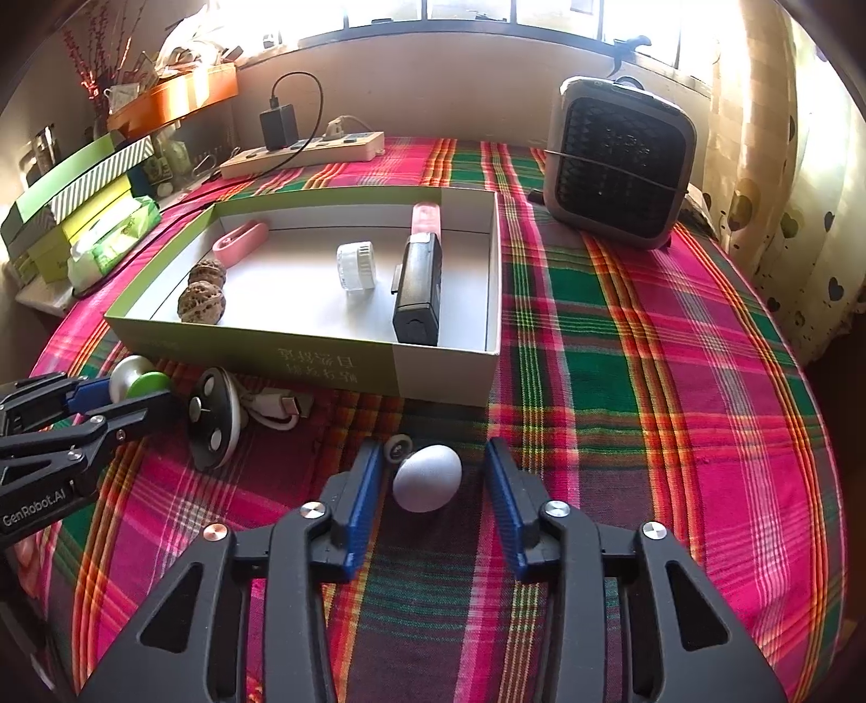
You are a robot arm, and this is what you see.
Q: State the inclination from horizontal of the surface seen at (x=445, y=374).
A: 89°
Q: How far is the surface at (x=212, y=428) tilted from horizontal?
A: 29°
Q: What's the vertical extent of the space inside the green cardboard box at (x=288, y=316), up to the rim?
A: 0.033 m
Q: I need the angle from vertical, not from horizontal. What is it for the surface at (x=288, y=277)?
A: 89°
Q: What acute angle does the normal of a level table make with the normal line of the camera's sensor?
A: 41°
